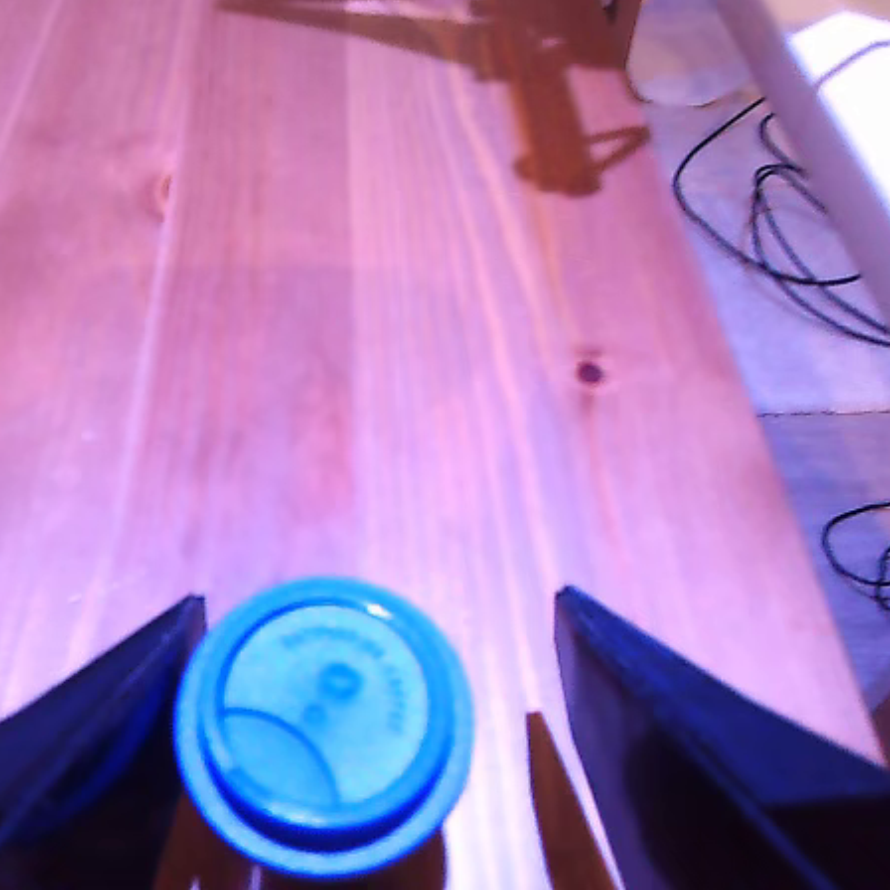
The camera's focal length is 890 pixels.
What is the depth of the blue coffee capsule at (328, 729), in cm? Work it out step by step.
Real size ~ 3.3 cm
Opposite edges: (173, 729), (471, 729)
Size in pixels = 471 - 173 = 298 px
Depth = focal length * real size / size in pixels = 890 * 3.3 / 298 = 9.9 cm
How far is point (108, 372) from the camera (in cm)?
19.3
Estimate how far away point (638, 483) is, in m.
0.18
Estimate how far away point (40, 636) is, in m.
0.15
